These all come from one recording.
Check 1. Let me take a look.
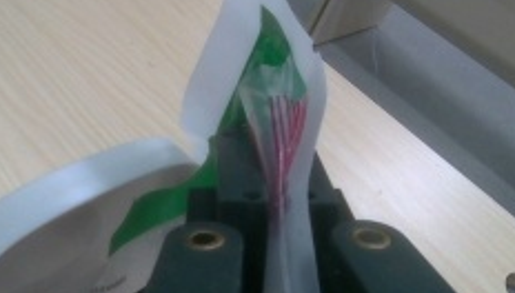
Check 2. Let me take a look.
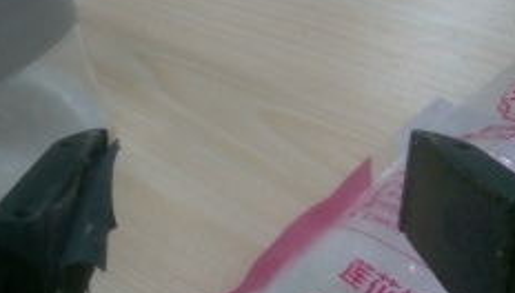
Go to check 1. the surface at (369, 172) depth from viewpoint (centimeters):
45.7
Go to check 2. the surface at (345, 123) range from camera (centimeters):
23.8
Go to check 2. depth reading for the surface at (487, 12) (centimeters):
30.1
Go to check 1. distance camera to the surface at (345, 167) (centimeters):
44.9
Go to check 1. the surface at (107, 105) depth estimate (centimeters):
38.5
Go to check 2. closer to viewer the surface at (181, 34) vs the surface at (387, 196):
surface at (387, 196)
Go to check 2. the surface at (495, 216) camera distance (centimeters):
7.4
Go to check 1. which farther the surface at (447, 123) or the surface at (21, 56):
surface at (447, 123)
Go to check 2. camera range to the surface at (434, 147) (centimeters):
9.1
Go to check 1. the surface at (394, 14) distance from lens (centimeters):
254.2
